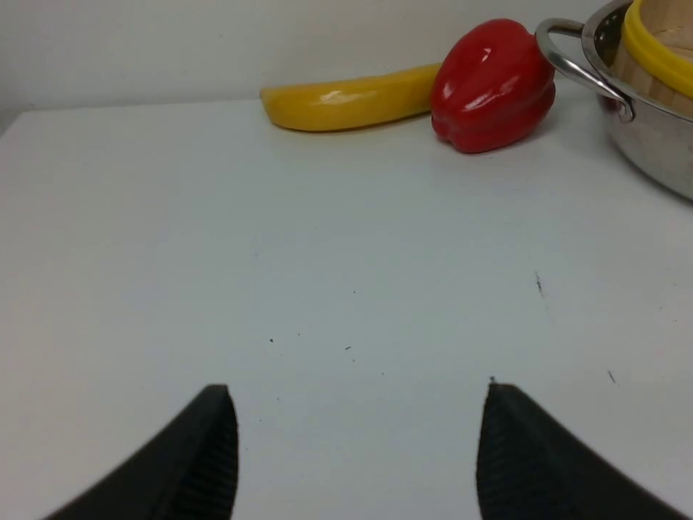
(1) So how far away from us is the surface at column 258, row 388 in this picture? A rough figure will do.
Solution: ~31cm
(2) So how far away from us is the surface at column 130, row 498 in this picture? A rough figure will do.
Solution: ~8cm
(3) So how far away from us is the surface at column 260, row 89 in this picture? A rough figure will do.
Solution: ~55cm
(4) So how far away from us is the surface at column 441, row 333 in this picture? A rough figure will do.
Solution: ~34cm
(5) So how far away from us is the surface at column 253, row 111 in this picture? A rough figure will do.
Solution: ~54cm
(6) So how far away from us is the surface at column 161, row 29 in this picture? A rough figure will do.
Solution: ~51cm
